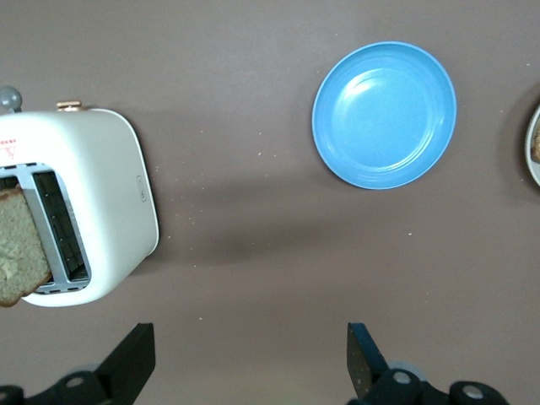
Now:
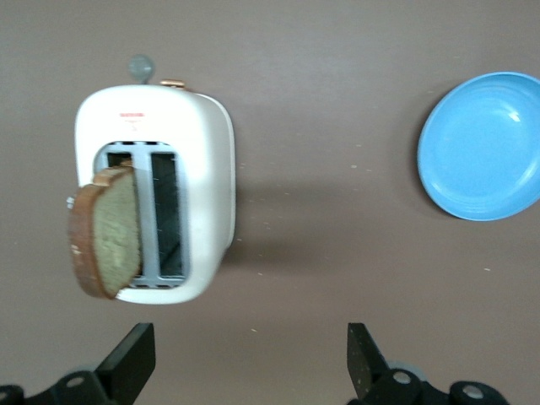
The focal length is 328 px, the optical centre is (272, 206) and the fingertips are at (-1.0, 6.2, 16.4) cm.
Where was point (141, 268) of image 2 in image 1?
[50, 275]
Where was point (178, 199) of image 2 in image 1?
[67, 211]
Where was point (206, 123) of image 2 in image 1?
[78, 140]
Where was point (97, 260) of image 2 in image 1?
out of view
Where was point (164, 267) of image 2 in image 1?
[76, 272]
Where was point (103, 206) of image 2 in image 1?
out of view
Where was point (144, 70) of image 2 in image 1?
[12, 99]
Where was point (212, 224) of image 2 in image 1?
[105, 229]
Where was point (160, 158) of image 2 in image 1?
[43, 176]
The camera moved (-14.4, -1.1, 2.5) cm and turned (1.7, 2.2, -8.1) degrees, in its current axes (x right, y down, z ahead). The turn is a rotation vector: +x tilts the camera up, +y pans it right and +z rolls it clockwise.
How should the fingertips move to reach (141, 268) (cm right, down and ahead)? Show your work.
In image 1: (50, 275)
Lens distortion: small
With the camera's turn undone = (50, 275) rotated by (-1.7, -2.2, 8.1) degrees = (21, 253)
Shift in x = 21 - 141 = -120 px
Pixels from centre = 21 - 272 = -251 px
Depth = (focal length · move right - pixels from centre · move ahead) / shift = (328 · (-14.4) - (-251) · 2.5) / (-120) = (-4723.2 - (-627.5)) / (-120) = -4095.7 / (-120) = 34.1 cm
Right of the camera ≈ -13.8 cm
Down from the camera ≈ 6.5 cm
Offset = (right, down, depth) - fingertips = (-13.8, 6.5, 34.1) - (-1.0, 6.2, 16.4) = (-12.8, 0.3, 17.7) cm
Would the fingertips close on that exact spot? no
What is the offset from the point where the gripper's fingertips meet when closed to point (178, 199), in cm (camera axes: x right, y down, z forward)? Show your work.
In image 1: (67, 211)
Lens distortion: small
With the camera's turn undone = (67, 211) rotated by (-1.7, -2.2, 8.1) degrees = (50, 190)
Shift in x = 50 - 178 = -128 px
Pixels from centre = 50 - 272 = -222 px
Depth = (focal length · move right - pixels from centre · move ahead) / shift = (328 · (-14.4) - (-222) · 2.5) / (-128) = (-4723.2 - (-555)) / (-128) = -4168.2 / (-128) = 32.6 cm
Right of the camera = (x - centre x) · depth / focal length = (178 - 272) · 32.6 / 328 = -9.3 cm
Down from the camera = (y - centre y) · depth / focal length = (199 - 206) · 32.6 / 328 = -0.7 cm
Offset = (right, down, depth) - fingertips = (-9.3, -0.7, 32.6) - (-1.0, 6.2, 16.4) = (-8.3, -6.9, 16.2) cm
Would the fingertips close on that exact spot? no
